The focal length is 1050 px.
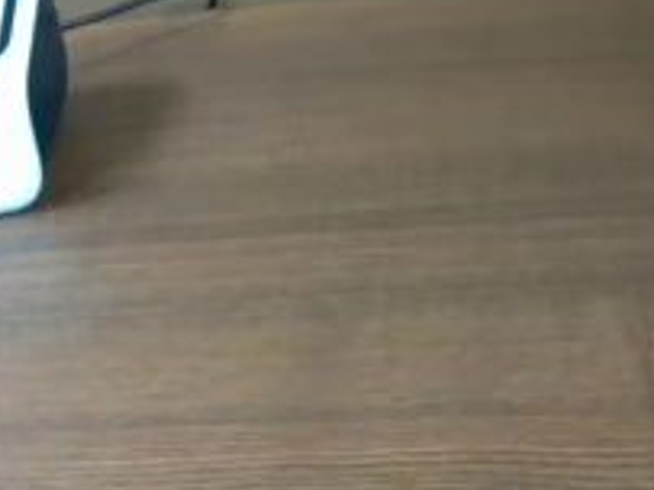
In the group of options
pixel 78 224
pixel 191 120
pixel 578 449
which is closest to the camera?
pixel 578 449

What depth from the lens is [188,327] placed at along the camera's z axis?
386 millimetres

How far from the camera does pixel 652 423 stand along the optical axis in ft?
1.054

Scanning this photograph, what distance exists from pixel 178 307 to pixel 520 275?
12.6 centimetres

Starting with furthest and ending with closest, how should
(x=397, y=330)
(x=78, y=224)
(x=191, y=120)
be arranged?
(x=191, y=120) > (x=78, y=224) > (x=397, y=330)

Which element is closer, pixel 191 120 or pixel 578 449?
pixel 578 449

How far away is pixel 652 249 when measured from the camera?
0.385 metres

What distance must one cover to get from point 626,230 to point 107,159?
23.8cm

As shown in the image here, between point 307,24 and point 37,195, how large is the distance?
0.622ft

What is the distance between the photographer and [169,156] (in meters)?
0.486

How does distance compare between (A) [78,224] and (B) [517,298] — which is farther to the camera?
(A) [78,224]

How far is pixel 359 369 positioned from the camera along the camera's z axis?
357 millimetres

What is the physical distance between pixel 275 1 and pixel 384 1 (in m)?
0.069

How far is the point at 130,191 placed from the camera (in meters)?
0.464

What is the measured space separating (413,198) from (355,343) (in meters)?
0.085

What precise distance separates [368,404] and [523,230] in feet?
0.339

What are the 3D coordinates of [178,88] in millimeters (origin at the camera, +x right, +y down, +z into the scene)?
(-77, -82, 539)

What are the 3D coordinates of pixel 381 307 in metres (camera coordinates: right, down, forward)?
(0.019, 0.021, 0.379)

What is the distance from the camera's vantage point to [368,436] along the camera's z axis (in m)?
0.333

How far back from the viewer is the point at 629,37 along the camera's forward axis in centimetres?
51.1

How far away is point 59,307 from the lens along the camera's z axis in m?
0.405

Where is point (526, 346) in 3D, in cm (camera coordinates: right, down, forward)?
(6.6, 3.3, 35.5)
